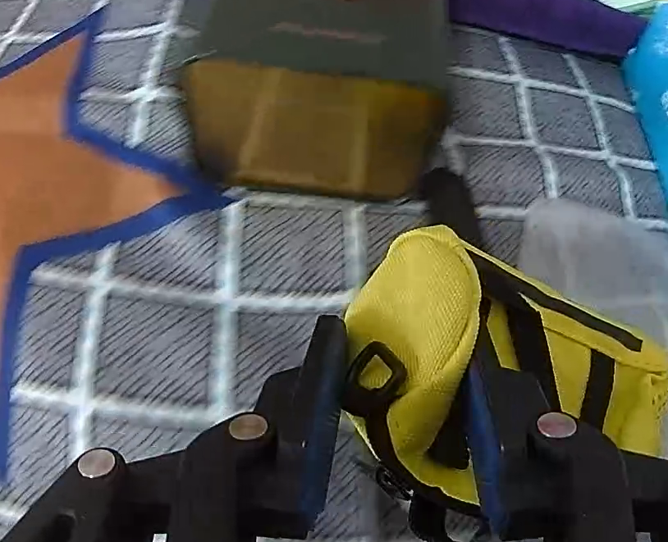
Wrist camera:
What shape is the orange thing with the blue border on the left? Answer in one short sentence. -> It has a pointed, star-like shape.
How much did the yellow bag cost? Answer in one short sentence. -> I can't tell its price from the photo.
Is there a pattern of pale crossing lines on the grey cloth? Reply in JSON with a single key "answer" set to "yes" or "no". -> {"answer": "yes"}
Under 300 mm from the camera, the dark green box seen at (324, 43)? (yes/no) -> yes
how far point (276, 225) from the dark green box seen at (324, 43)
Answer in a sentence. -> That's roughly 65 mm.
nearer the camera? point (660, 374) or point (457, 256)
Answer in a sentence. -> That's point (457, 256).
Point (443, 431) or point (276, 225): which one is farther away from the camera? Tell me briefly. -> Looks like point (276, 225).
